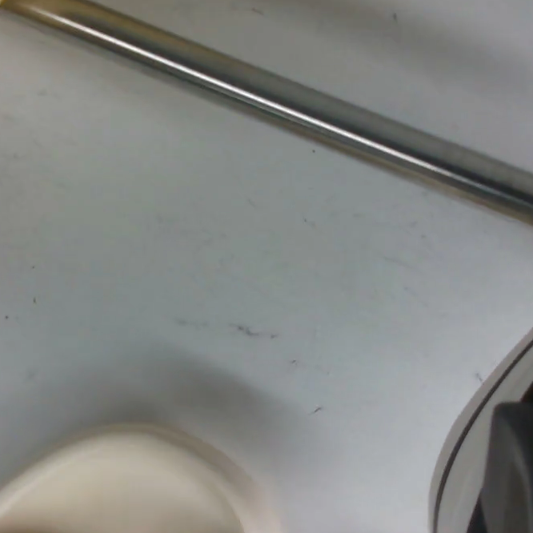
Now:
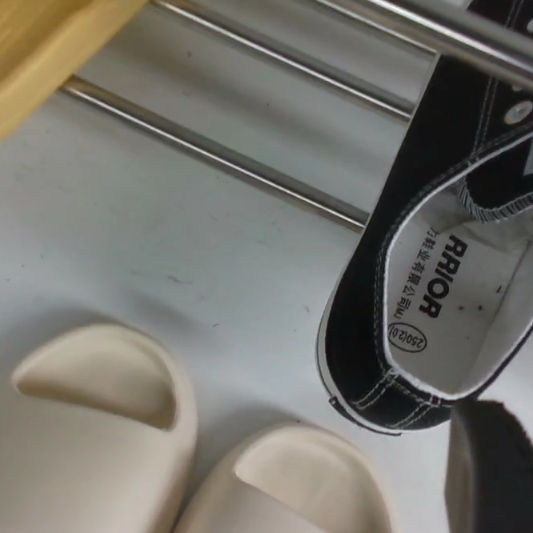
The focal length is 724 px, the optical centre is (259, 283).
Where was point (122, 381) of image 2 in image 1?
[161, 523]
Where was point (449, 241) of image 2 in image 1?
out of view
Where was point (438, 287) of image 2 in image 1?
out of view
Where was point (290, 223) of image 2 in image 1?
[443, 224]
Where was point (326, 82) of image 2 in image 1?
out of view
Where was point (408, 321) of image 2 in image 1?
out of view
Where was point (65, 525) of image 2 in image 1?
out of view
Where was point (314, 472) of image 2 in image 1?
out of view
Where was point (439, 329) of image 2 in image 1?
out of view
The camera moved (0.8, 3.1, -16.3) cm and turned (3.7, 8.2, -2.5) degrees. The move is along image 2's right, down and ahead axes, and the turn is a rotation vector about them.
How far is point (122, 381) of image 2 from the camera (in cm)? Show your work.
Same point in image 1: (161, 523)
Lens distortion: small
Without the rotation = (161, 523) rotated by (-3.7, -8.2, 2.5) degrees = (37, 578)
Shift in y = 578 − 381 = 197 px
Pixels from centre = 578 − 283 = 295 px
Depth = (focal length × move down − pixels from centre × move ahead) / shift = (724 × 3.1 − 295 × (-16.3)) / 197 = (2244.4 − (-4808.5)) / 197 = 7052.9 / 197 = 35.8 cm
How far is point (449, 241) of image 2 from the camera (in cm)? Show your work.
Same point in image 1: out of view, so can't triangulate
Depth ≈ 29.9 cm
